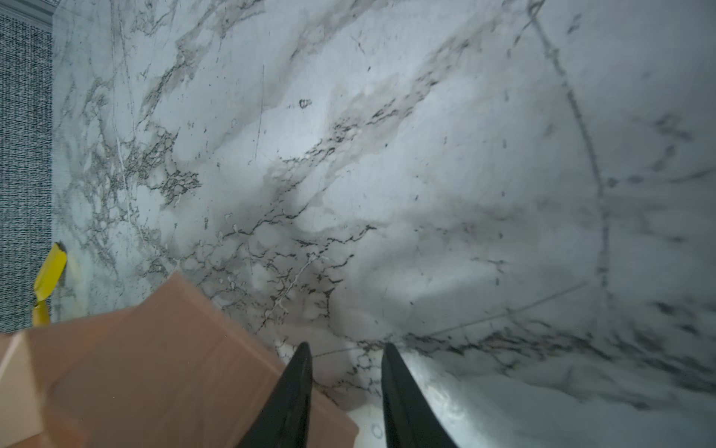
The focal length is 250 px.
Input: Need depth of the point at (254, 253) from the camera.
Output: Depth: 16.3 cm.
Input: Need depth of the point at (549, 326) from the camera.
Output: Depth: 8.2 cm.
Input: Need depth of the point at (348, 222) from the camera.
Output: Depth: 12.4 cm.
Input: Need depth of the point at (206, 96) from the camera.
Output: Depth: 19.5 cm.
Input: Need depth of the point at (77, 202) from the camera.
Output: Depth: 40.4 cm.
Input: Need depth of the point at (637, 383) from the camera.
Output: Depth: 7.2 cm.
